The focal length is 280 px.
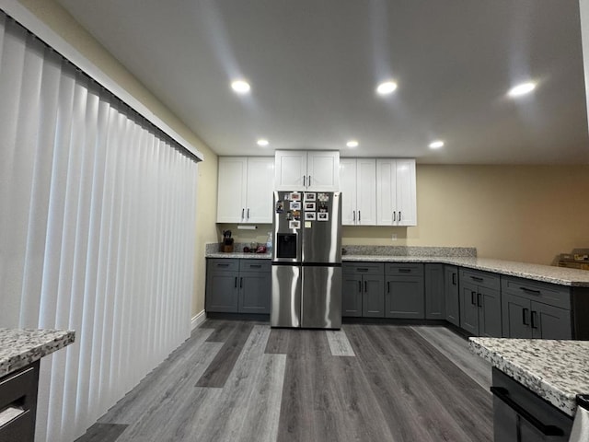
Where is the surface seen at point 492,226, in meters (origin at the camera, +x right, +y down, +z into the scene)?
(3.26, 0.10, 4.61)

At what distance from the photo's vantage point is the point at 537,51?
186 centimetres

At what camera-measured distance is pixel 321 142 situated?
147 inches

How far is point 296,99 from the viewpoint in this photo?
8.44 feet

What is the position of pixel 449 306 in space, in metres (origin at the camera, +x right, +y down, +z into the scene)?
(2.09, 1.15, 3.77)

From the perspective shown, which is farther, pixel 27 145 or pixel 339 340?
pixel 339 340

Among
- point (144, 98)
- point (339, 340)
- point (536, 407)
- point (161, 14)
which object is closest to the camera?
point (536, 407)

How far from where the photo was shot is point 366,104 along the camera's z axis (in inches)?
104

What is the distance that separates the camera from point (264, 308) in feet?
13.0

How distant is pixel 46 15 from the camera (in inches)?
59.8

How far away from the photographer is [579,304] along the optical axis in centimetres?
208

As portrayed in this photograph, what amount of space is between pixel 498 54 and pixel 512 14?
382 millimetres

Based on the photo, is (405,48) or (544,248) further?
(544,248)

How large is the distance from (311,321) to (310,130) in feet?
7.94

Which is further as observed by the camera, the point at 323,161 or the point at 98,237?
the point at 323,161

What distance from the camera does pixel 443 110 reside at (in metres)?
2.74

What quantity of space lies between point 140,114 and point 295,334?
286 centimetres

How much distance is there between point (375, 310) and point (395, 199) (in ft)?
5.56

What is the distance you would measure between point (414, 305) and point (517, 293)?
4.75 feet

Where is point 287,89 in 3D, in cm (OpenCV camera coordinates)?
(-6, -112, 240)

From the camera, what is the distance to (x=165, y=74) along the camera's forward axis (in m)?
2.21

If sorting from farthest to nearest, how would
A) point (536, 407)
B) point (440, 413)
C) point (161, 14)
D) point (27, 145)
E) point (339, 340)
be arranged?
point (339, 340) → point (440, 413) → point (161, 14) → point (27, 145) → point (536, 407)

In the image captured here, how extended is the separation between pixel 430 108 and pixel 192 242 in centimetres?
286
